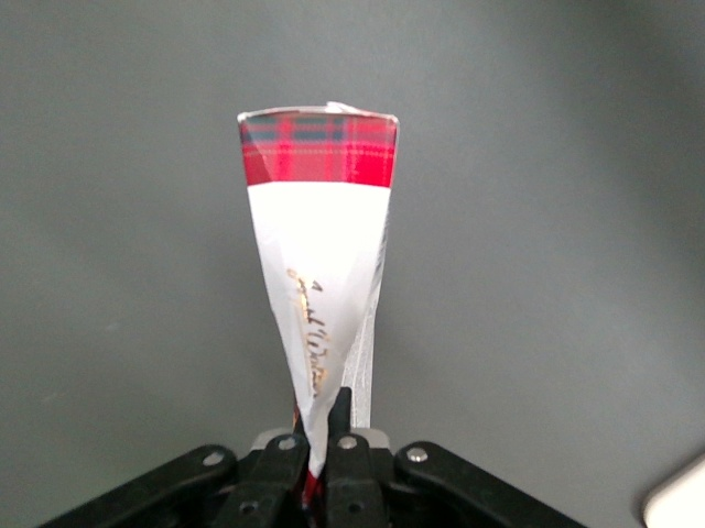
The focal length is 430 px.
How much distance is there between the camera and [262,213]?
0.13m

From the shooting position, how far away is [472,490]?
0.309 ft

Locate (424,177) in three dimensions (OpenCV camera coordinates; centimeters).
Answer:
(6.6, -8.9, 41.0)

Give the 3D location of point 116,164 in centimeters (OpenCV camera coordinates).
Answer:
(-22.8, -10.0, 40.4)

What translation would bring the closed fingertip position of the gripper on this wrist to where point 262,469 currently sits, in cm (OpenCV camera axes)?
(-1.1, -0.3, -5.9)

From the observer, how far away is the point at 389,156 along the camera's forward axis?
12.7 centimetres

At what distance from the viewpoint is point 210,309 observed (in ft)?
1.44

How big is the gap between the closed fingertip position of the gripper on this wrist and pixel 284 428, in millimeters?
341

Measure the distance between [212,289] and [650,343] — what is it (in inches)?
18.37

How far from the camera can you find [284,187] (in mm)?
124

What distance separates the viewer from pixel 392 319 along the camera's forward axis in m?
0.45

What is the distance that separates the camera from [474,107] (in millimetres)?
395

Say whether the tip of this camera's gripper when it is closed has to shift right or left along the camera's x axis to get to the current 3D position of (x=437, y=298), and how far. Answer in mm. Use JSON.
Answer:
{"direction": "right", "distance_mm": 97}

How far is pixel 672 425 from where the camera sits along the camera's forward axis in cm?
47.9

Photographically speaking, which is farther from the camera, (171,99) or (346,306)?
(171,99)

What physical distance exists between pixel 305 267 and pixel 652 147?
428 millimetres

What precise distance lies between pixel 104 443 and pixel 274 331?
23.9 cm

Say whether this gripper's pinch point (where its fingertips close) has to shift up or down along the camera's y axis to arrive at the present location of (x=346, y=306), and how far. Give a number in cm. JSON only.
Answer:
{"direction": "up", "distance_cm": 4.2}

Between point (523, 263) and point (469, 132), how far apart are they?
0.14m

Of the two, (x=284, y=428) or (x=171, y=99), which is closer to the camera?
(x=171, y=99)

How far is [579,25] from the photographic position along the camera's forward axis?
14.97 inches

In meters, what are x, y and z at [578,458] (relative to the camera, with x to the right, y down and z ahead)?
(0.257, 0.217, 0.488)

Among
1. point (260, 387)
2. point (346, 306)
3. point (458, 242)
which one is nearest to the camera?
point (346, 306)

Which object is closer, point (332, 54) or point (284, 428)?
point (332, 54)

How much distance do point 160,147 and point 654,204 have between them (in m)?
0.48

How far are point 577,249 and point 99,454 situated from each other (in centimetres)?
56.5

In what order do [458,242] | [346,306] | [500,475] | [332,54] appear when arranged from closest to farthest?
[346,306], [332,54], [458,242], [500,475]
